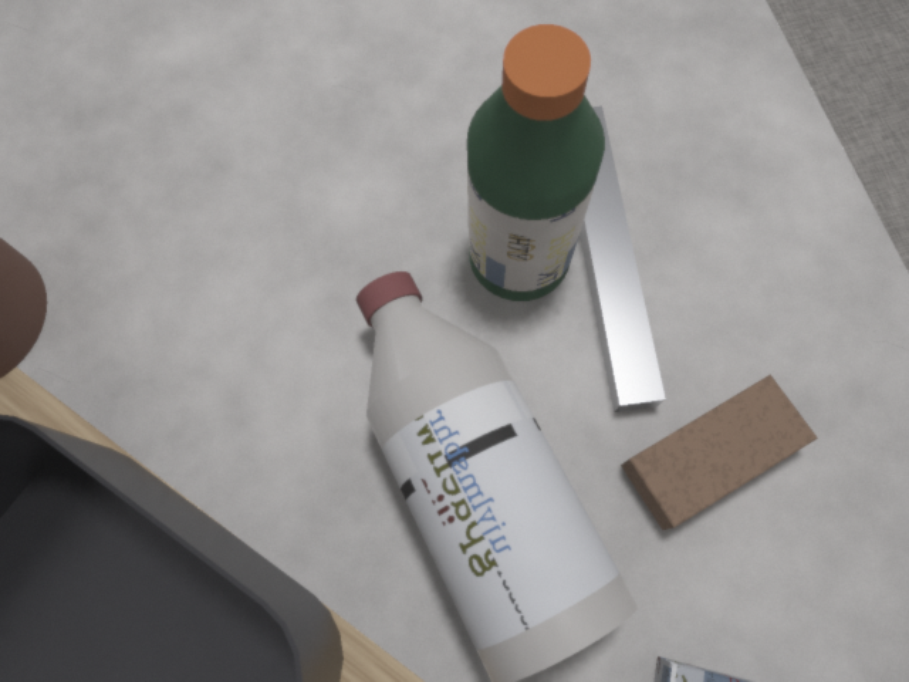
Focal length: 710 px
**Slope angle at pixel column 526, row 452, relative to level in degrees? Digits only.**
36

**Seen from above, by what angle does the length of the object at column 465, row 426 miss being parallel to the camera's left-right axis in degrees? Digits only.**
63

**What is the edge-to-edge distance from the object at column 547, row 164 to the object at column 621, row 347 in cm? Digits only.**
0.7

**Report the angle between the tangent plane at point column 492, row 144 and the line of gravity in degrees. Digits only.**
26

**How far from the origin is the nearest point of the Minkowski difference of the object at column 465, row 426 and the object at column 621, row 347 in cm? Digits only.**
4.6

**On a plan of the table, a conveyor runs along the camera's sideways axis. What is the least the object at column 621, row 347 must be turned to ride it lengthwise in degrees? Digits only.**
83

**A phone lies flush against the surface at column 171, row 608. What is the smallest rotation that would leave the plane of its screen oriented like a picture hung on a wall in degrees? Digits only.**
90

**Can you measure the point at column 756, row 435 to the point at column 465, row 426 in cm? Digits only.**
14.4

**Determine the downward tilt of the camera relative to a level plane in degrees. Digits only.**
72

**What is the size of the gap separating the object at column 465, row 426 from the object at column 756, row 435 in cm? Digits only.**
3.4

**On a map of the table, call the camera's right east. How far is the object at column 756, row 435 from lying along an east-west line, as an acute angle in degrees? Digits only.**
30

